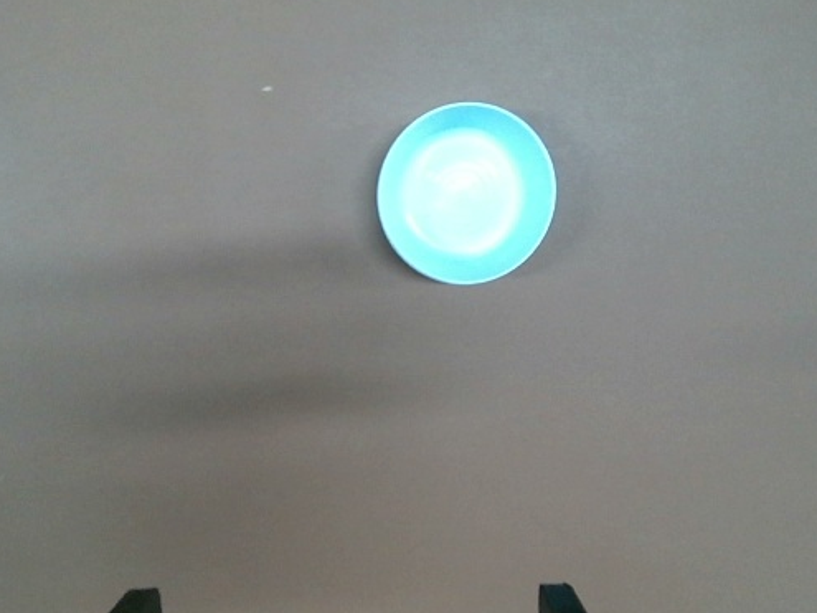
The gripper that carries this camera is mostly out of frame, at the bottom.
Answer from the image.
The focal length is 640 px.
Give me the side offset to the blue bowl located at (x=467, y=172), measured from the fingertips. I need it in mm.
For the blue bowl: 68 mm to the right.

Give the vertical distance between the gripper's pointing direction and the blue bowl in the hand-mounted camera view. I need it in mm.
You need 163 mm up.

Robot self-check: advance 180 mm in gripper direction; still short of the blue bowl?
yes

